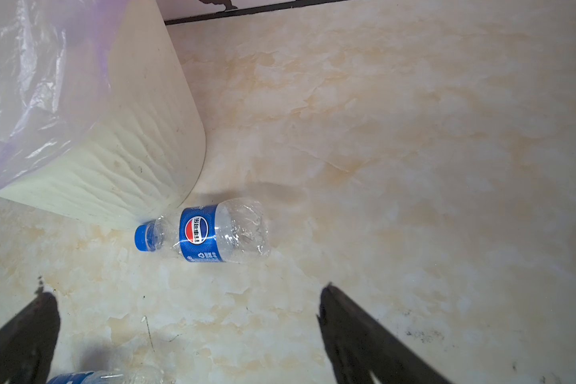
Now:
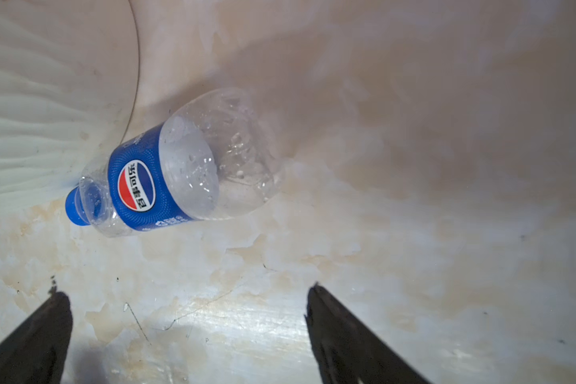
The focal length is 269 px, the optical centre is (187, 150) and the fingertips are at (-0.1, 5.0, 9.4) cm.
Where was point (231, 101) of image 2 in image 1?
[251, 206]
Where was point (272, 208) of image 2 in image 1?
[258, 273]
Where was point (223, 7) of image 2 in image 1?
[255, 159]
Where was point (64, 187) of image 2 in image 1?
[136, 221]
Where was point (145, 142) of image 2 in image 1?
[207, 210]
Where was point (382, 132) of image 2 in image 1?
[322, 248]
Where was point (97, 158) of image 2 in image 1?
[163, 211]
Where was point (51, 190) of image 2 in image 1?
[119, 222]
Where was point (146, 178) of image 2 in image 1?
[204, 227]
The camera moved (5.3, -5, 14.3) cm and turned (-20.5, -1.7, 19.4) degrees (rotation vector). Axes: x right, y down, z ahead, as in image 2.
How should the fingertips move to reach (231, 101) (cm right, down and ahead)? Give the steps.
In image 1: (251, 206)
Lens distortion: small, but non-square pixels can throw off triangulation
Estimated depth: about 15.1 cm
Right of the camera: about 2.4 cm
Down from the camera: about -2.5 cm
From the fingertips = (right, down, depth) - fingertips = (2.4, -2.5, 15.1) - (-0.1, 5.0, 9.4) = (2.5, -7.5, 5.7) cm
Between the fingers? no
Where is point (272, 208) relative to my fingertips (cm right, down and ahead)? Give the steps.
In image 1: (258, 273)
Lens distortion: small, but non-square pixels can throw off triangulation
Estimated depth: about 16.9 cm
Right of the camera: about 5.3 cm
Down from the camera: about 3.4 cm
From the fingertips = (right, down, depth) - fingertips = (5.3, 3.4, 16.9) - (-0.1, 5.0, 9.4) = (5.4, -1.6, 7.5) cm
Between the fingers? no
